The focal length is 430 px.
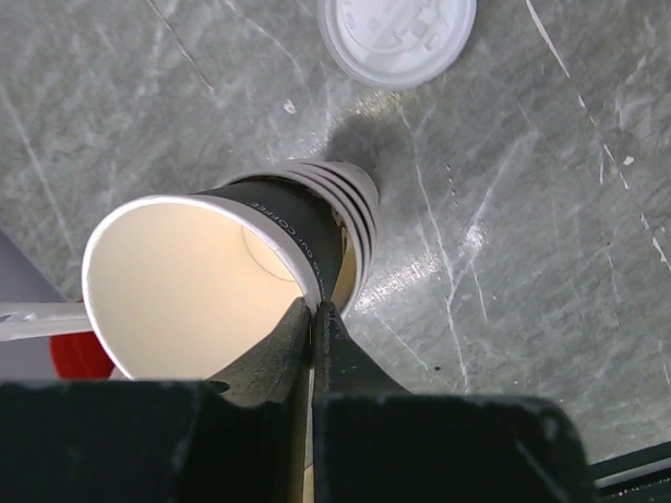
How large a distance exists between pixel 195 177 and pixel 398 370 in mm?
261

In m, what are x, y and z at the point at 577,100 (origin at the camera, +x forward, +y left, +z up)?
(0.304, -0.173, 0.108)

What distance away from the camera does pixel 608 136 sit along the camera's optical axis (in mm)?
308

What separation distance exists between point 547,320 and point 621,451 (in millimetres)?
159

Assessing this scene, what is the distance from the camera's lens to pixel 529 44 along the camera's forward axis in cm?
29.8

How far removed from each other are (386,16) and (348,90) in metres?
0.07

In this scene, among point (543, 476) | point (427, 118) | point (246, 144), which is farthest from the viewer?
point (246, 144)

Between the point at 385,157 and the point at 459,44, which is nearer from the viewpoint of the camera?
the point at 459,44

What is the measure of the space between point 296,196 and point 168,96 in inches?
9.54

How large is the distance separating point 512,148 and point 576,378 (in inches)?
8.48

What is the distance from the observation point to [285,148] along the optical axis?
14.02 inches

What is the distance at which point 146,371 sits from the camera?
16.3 cm

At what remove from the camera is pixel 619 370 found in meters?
0.37

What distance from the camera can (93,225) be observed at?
1.376 ft

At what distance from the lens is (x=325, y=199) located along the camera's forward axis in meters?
0.21

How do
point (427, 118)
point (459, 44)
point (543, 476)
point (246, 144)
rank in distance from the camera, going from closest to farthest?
point (543, 476) → point (459, 44) → point (427, 118) → point (246, 144)

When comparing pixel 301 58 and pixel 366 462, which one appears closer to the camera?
pixel 366 462

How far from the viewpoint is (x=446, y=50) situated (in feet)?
0.88

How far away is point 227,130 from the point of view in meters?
0.36

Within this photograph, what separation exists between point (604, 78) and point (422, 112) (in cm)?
12.6

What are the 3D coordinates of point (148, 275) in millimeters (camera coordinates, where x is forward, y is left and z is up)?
(169, 74, -10)

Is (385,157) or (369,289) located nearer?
(385,157)

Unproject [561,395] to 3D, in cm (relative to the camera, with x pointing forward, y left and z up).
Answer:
(38.8, -20.7, -13.2)
